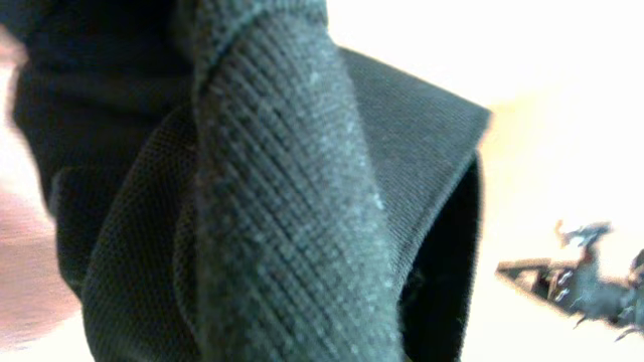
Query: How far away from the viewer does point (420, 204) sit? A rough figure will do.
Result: About 0.11 m.
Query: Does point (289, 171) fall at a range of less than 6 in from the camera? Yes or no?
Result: yes
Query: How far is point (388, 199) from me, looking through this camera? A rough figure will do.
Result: That's 0.10 m.
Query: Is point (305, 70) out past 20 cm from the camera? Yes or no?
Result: no
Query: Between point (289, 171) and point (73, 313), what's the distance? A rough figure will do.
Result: Estimated: 0.33 m.
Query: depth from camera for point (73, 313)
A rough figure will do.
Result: It's roughly 0.28 m from the lens.
